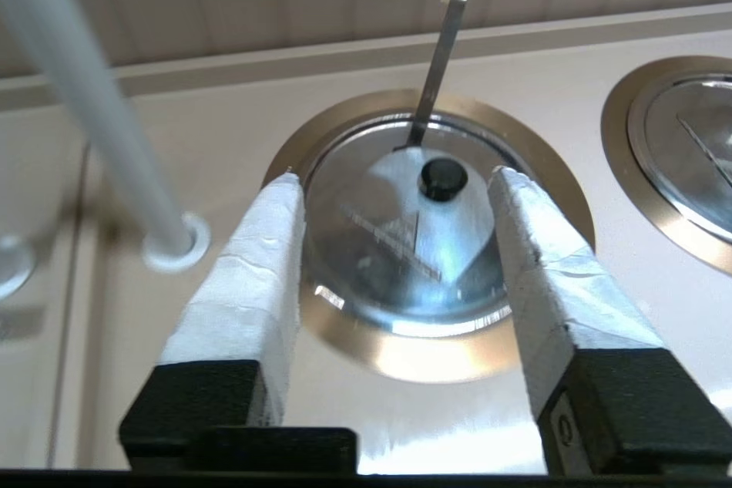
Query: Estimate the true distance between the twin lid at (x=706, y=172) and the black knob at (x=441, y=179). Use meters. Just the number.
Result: 0.272
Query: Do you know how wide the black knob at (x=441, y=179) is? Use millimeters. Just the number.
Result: 44
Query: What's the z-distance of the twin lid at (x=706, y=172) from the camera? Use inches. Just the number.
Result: 19.5
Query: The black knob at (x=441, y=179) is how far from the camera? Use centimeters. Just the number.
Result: 46.6
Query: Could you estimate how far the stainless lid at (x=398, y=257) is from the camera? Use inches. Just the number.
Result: 17.6
